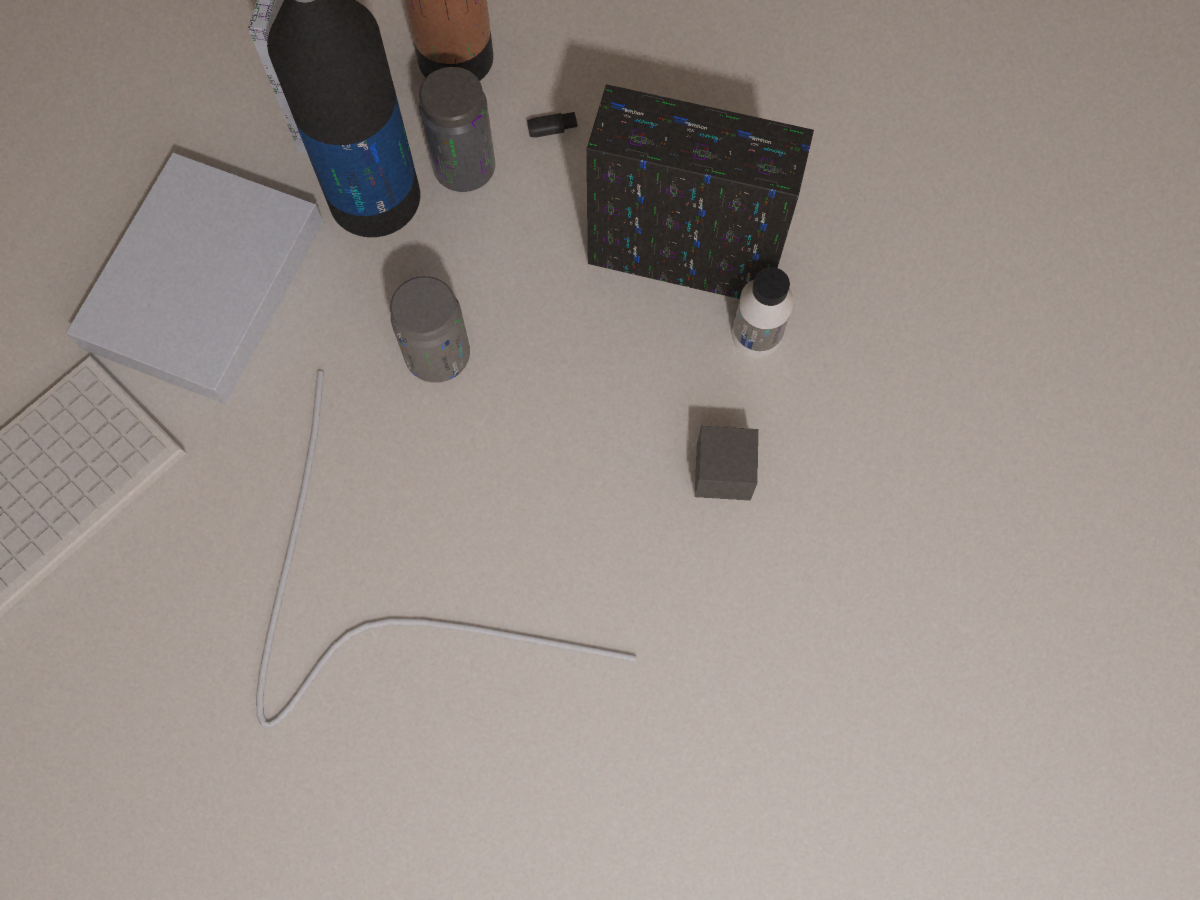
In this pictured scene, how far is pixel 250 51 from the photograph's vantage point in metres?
1.237

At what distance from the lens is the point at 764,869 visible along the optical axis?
983mm

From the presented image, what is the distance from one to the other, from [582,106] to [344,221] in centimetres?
26.2

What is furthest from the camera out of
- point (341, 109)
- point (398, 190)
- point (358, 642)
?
point (398, 190)

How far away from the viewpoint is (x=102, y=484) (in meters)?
1.069

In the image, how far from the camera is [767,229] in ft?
3.348

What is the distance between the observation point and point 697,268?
3.651 feet

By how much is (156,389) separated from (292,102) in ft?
0.988

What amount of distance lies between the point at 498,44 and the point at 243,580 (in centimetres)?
58.6

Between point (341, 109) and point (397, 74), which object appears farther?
point (397, 74)

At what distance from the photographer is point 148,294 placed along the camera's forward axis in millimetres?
1109

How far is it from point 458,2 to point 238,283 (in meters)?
0.320

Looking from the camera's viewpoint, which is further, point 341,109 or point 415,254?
point 415,254

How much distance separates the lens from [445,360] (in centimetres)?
107.4

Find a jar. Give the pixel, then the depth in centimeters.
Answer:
(457, 128), 108.6 centimeters

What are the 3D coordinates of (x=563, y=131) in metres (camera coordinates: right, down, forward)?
(-0.035, -0.309, 1.199)

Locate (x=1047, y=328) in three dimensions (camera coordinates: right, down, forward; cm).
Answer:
(41.2, -11.2, 113.9)

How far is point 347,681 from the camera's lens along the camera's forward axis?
1.031 metres
